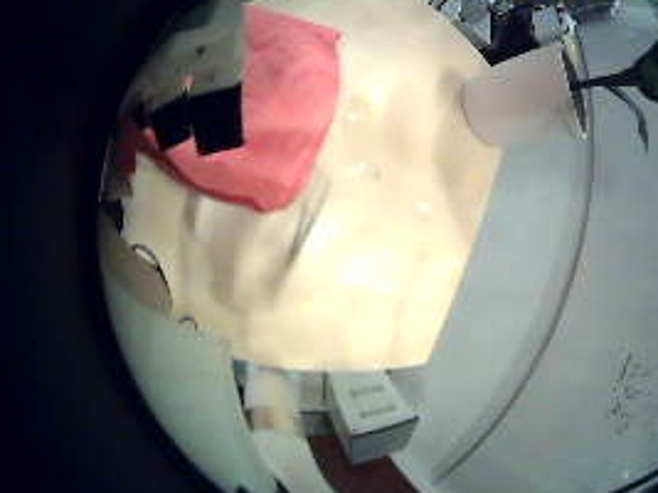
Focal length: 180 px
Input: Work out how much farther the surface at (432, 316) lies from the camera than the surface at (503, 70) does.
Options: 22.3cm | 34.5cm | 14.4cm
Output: 22.3cm
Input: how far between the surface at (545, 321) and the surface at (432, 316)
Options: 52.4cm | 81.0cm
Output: 52.4cm
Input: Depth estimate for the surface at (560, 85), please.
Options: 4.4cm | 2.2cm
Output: 4.4cm
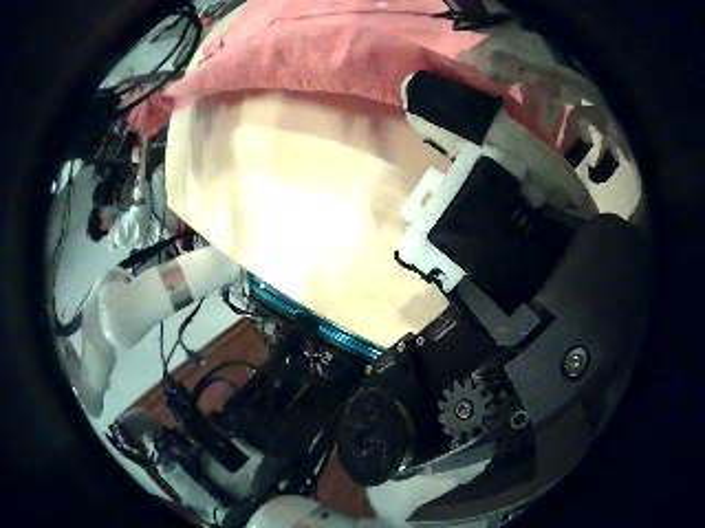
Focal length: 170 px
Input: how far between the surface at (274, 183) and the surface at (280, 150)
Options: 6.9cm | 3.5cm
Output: 3.5cm
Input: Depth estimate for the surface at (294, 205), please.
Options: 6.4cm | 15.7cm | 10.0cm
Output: 15.7cm
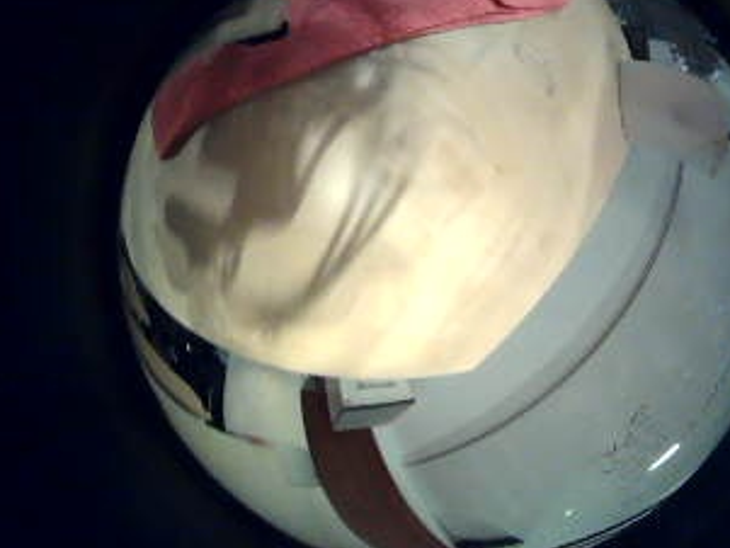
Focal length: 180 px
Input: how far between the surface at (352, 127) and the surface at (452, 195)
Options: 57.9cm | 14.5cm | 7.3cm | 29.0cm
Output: 7.3cm
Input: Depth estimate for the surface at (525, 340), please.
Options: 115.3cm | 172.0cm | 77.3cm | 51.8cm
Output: 51.8cm
